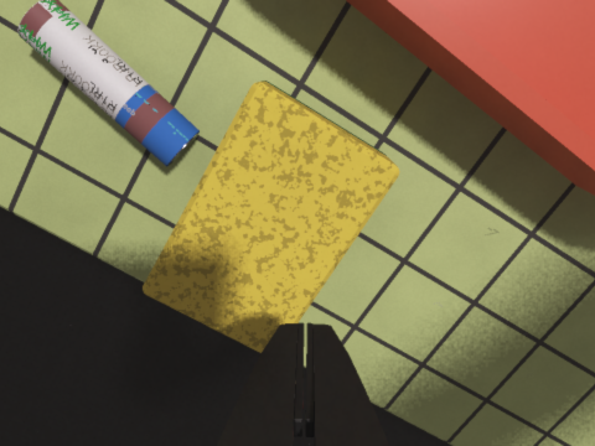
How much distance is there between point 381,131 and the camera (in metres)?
0.177

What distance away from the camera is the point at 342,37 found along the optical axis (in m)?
0.166

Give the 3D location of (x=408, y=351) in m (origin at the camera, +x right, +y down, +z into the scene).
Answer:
(0.051, 0.059, 0.209)

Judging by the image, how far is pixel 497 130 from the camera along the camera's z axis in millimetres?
177

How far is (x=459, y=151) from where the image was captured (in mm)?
180

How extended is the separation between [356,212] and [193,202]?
0.057 metres

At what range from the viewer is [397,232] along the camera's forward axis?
0.625ft

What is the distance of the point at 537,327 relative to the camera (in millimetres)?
205

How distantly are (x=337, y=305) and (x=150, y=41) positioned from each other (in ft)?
0.429

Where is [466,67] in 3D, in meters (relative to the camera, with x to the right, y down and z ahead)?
(0.049, -0.045, 0.132)

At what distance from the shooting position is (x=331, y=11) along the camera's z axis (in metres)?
0.164

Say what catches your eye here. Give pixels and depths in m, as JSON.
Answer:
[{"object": "battery", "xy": [107, 79], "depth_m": 0.155}, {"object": "sponge", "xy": [269, 218], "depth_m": 0.159}]

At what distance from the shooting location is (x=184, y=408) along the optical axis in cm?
115.3

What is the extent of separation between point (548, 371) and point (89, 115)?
229 millimetres

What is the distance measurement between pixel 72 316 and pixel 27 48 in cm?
103.9
